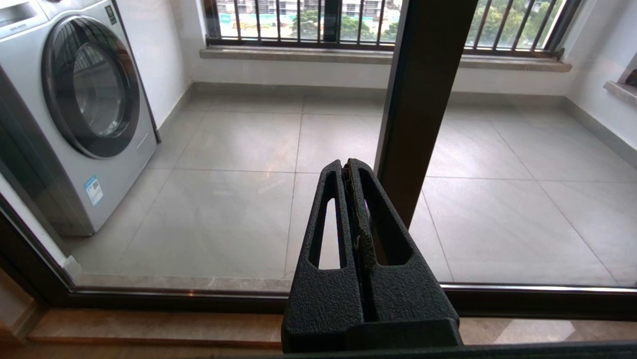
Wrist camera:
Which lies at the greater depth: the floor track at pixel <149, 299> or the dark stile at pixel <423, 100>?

the floor track

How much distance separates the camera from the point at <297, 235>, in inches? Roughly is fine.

~51 in

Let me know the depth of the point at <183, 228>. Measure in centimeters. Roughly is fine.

~130 cm

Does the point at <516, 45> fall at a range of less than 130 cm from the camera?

no

